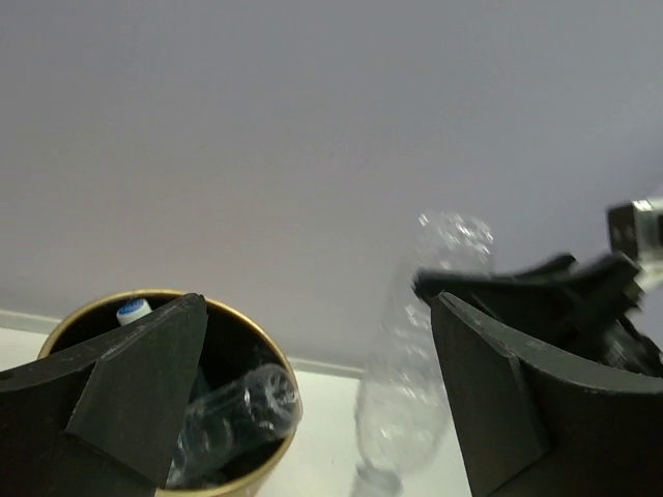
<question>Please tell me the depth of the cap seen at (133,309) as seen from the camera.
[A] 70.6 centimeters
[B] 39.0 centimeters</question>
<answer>B</answer>
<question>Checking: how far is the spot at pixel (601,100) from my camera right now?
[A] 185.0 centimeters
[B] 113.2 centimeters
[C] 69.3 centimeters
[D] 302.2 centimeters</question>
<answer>C</answer>
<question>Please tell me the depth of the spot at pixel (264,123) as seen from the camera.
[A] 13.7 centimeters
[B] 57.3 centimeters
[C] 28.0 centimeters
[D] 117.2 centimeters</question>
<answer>B</answer>
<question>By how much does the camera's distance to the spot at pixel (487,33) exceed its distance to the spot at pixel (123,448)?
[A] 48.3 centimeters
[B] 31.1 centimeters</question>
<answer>A</answer>
